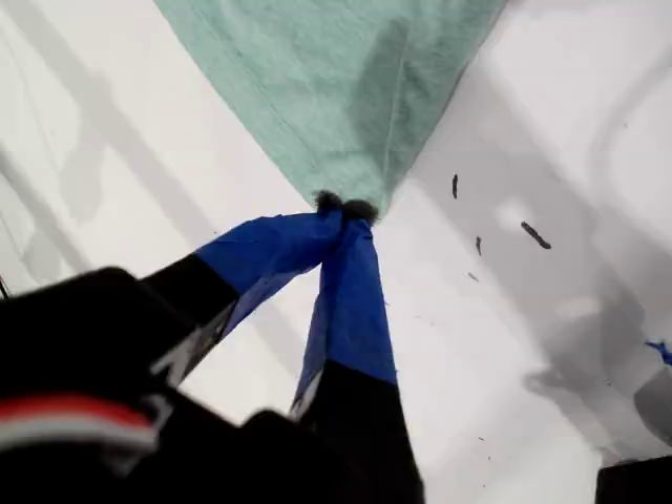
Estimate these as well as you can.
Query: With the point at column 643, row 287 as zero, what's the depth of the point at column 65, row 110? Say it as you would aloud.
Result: Fourteen centimetres
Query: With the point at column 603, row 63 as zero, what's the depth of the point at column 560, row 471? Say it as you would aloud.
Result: Nine centimetres
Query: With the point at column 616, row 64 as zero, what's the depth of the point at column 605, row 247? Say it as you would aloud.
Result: Three centimetres
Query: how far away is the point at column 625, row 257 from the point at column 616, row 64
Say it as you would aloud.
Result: Eight centimetres
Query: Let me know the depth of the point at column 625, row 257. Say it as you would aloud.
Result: Twenty-two centimetres
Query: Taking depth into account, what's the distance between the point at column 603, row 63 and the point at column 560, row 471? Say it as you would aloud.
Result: Twenty-one centimetres
